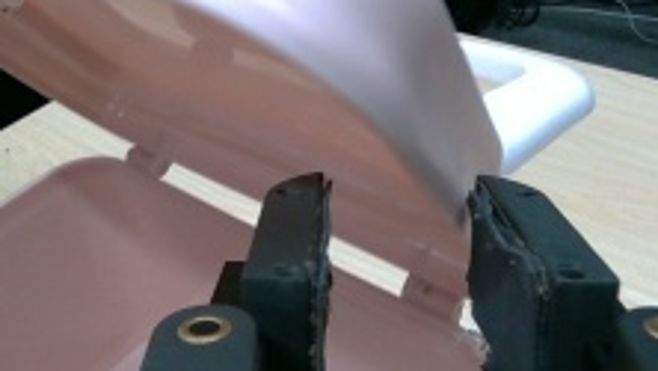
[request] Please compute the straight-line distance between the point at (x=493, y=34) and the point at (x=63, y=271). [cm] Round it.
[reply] 179 cm
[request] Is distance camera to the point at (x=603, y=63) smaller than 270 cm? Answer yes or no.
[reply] yes
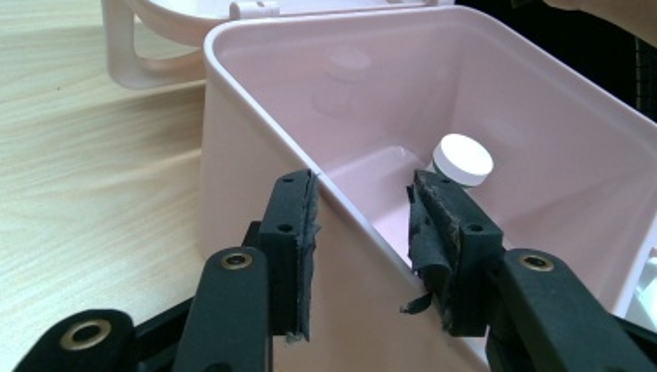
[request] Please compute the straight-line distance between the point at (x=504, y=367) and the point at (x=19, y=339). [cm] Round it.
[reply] 20 cm
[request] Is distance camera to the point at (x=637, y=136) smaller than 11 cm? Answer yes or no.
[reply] no
